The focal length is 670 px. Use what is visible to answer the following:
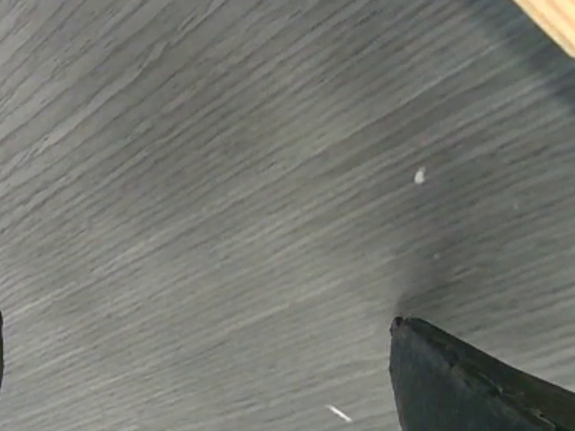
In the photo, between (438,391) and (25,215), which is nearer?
(438,391)

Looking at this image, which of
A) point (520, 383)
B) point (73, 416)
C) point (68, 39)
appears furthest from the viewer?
point (73, 416)

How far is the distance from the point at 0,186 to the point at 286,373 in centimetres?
9.3

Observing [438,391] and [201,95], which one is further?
[201,95]

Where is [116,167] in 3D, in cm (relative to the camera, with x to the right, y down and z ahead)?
(-4.3, -1.2, 16.3)

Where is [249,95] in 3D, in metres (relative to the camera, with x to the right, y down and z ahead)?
(-0.009, -0.026, 0.144)

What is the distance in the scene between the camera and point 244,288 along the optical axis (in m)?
0.166

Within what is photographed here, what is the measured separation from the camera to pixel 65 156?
16.6 cm

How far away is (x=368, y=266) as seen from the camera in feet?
0.502

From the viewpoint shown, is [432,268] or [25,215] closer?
[432,268]

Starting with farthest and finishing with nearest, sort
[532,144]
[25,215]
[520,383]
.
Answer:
[25,215]
[532,144]
[520,383]

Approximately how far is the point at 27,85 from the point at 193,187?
4.9cm

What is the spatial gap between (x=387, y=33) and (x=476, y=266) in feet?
0.170

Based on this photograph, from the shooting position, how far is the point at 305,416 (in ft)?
0.585

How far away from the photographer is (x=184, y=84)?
148 millimetres

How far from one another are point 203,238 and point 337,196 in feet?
0.120

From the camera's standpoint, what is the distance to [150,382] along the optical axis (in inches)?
7.55

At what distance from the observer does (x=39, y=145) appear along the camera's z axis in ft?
0.549

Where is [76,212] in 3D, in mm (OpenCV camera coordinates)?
(-56, -1, 173)

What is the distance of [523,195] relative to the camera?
13.6cm

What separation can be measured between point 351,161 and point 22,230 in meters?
0.097

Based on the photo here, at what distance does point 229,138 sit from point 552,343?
82 millimetres

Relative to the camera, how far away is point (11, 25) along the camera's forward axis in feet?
0.507
